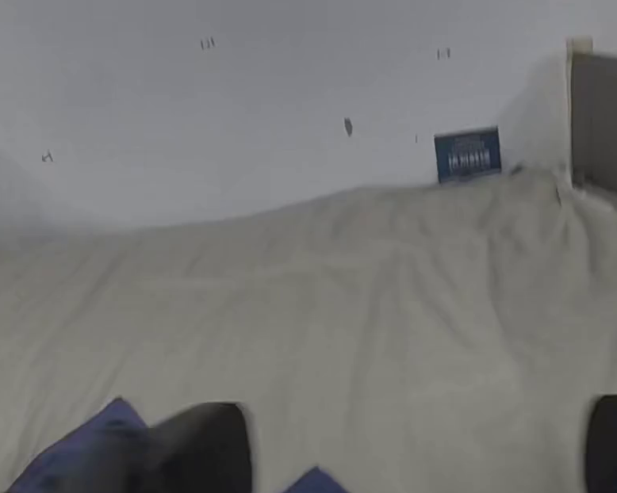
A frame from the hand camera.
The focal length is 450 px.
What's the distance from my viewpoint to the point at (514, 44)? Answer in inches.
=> 39.0 inches
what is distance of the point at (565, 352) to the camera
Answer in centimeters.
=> 47.2 centimeters
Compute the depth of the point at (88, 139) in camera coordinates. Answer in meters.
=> 1.277 meters
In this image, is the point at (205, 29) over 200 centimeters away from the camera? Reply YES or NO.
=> NO
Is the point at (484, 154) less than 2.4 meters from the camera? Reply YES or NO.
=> YES
